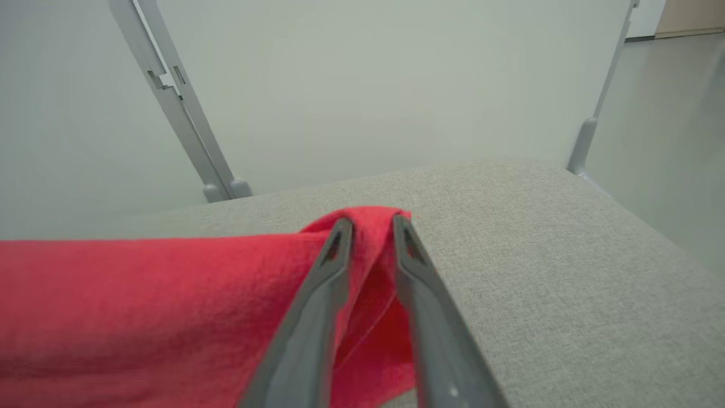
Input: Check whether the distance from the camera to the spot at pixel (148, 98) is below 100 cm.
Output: Yes
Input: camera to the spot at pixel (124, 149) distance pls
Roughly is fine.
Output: Around 61 cm
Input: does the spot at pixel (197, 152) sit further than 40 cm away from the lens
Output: Yes
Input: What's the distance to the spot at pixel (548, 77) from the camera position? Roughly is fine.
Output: Around 64 cm
